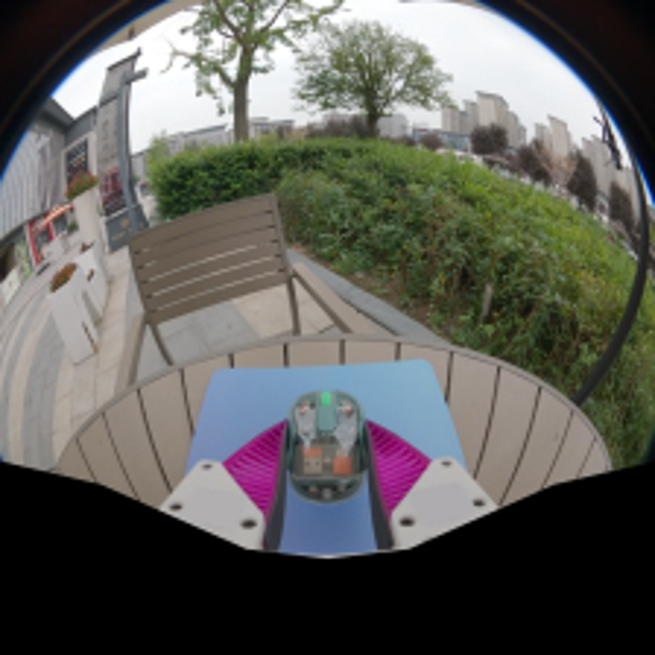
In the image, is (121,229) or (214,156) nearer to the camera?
(214,156)

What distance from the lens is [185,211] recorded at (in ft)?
8.136

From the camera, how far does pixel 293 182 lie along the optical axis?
7.332 feet

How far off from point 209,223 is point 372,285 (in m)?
1.368

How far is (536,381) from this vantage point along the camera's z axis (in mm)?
246

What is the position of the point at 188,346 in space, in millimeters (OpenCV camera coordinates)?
(-877, 126, 1442)

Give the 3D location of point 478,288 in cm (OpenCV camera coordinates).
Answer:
(88.9, -22.8, 131.7)

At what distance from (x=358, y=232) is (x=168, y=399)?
1.986 m

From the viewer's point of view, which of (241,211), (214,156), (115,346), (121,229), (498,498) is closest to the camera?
(498,498)

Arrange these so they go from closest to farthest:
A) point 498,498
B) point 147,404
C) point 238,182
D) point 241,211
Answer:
point 498,498
point 147,404
point 241,211
point 238,182

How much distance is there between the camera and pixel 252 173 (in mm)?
2663

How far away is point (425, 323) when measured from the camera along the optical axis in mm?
1516

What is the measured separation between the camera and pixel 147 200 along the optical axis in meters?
3.689

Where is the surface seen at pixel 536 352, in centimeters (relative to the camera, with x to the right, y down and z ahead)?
(112.4, 13.9, 102.1)

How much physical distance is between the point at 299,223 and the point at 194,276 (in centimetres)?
187.4

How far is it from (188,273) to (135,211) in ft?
13.663

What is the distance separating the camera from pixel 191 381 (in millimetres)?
281

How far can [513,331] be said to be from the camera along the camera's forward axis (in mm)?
1112

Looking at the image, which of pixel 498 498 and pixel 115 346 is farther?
pixel 115 346

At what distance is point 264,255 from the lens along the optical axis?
29.16 inches

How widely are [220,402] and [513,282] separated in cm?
141.6

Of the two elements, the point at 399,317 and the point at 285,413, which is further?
the point at 399,317

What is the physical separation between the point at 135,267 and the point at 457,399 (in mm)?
825
